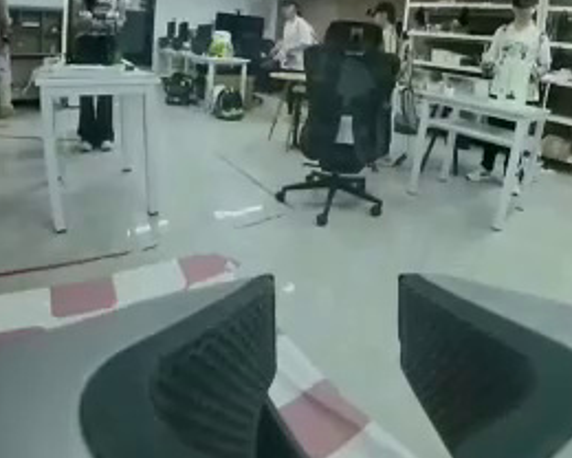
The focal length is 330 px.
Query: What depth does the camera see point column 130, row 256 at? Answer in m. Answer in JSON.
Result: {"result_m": 1.528}
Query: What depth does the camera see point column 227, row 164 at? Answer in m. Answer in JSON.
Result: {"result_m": 2.621}
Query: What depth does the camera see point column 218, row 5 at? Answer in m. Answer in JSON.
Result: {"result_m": 4.688}
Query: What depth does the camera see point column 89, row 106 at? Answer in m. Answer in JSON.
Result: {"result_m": 2.470}
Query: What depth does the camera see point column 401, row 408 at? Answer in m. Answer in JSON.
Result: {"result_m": 0.971}
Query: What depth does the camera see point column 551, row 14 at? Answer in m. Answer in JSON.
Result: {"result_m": 2.448}
